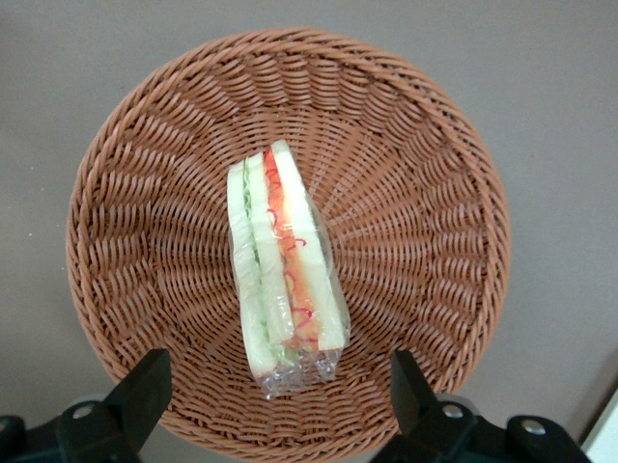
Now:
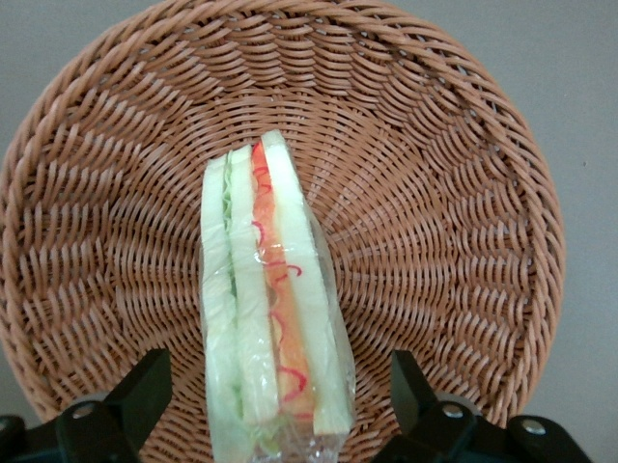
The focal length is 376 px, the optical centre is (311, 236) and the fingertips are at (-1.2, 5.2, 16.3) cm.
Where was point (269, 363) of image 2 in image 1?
[285, 303]
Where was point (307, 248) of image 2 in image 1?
[309, 226]
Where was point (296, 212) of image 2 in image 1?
[301, 201]
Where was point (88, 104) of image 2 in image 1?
[139, 127]
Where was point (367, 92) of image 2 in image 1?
[352, 106]
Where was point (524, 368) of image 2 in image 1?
[484, 317]
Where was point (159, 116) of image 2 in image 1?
[190, 132]
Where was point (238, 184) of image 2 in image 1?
[255, 183]
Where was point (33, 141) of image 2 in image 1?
[100, 156]
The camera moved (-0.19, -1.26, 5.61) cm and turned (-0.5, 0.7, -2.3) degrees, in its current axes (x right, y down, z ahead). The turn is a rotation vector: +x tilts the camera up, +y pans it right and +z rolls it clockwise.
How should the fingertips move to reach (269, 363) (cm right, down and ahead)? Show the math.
Same point in image 1: (285, 303)
Lens distortion: small
Without the rotation = (285, 303) rotated by (0.5, -0.7, 2.3) degrees = (278, 298)
Disparity in y = 298 − 363 = -65 px
Pixels from centre = 298 − 236 = 62 px
Depth = (focal length × move down − pixels from centre × move ahead) / disparity = (376 × (-1.26) − 62 × 5.61) / (-65) = (-473.76 − 347.82) / (-65) = -821.58 / (-65) = 12.6 cm
Right of the camera = (x − centre x) × depth / focal length = (269 − 311) × 12.6 / 376 = -1.4 cm
Down from the camera = (y − centre y) × depth / focal length = (363 − 236) × 12.6 / 376 = 4.3 cm
From the fingertips = (right, down, depth) − fingertips = (-1.4, 4.3, 12.6) − (-1.2, 5.2, 16.3) = (-0.2, -0.9, -3.7) cm
Between the fingers? maybe
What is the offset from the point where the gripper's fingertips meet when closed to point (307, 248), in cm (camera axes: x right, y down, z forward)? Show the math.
Same point in image 1: (309, 226)
Lens distortion: small
Without the rotation = (309, 226) rotated by (0.5, -0.7, 2.3) degrees = (305, 223)
Disparity in y = 223 − 248 = -25 px
Pixels from centre = 223 − 236 = -13 px
Depth = (focal length × move down − pixels from centre × move ahead) / disparity = (376 × (-1.26) − (-13) × 5.61) / (-25) = (-473.76 − (-72.93)) / (-25) = -400.83 / (-25) = 16.0 cm
Right of the camera = (x − centre x) × depth / focal length = (307 − 311) × 16.0 / 376 = -0.2 cm
Down from the camera = (y − centre y) × depth / focal length = (248 − 236) × 16.0 / 376 = 0.5 cm
From the fingertips = (right, down, depth) − fingertips = (-0.2, 0.5, 16.0) − (-1.2, 5.2, 16.3) = (1.0, -4.7, -0.3) cm
Between the fingers? no
